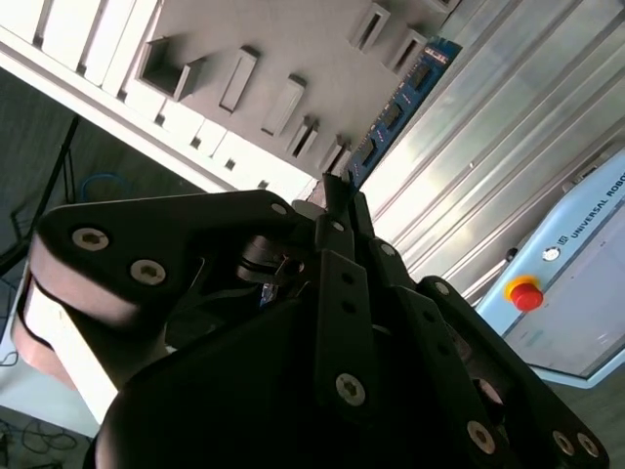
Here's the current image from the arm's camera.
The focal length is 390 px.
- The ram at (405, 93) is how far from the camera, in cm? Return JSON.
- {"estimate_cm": 15.3}
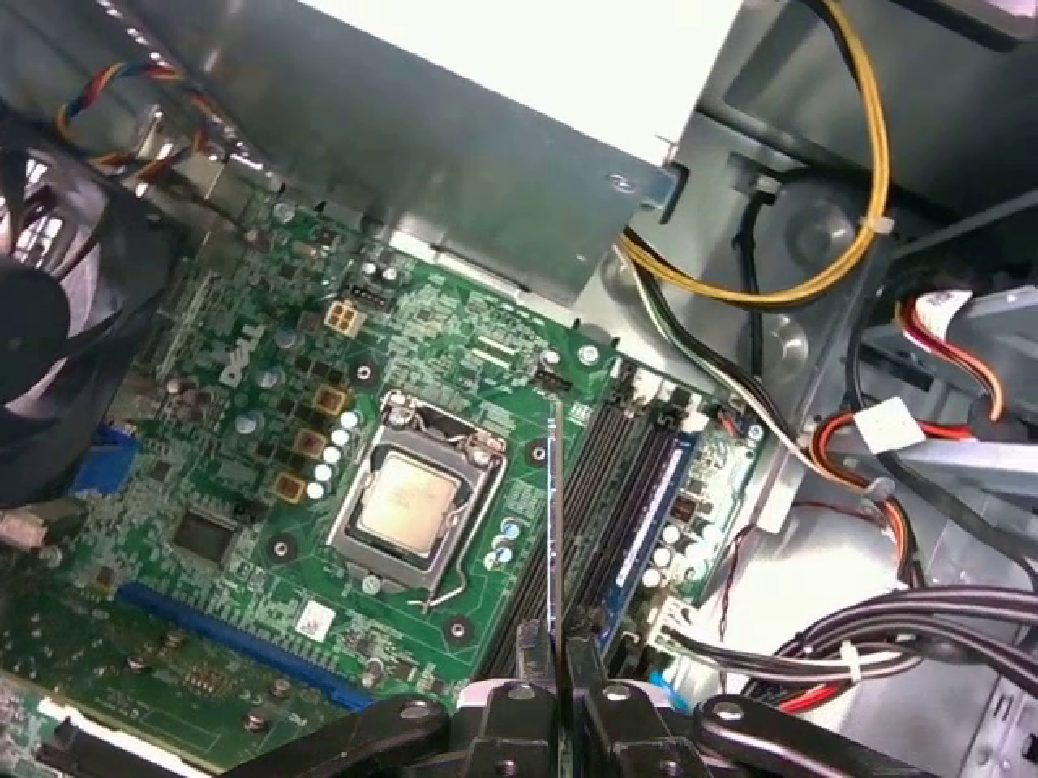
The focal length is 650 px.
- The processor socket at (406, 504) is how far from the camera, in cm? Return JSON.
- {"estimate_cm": 24.3}
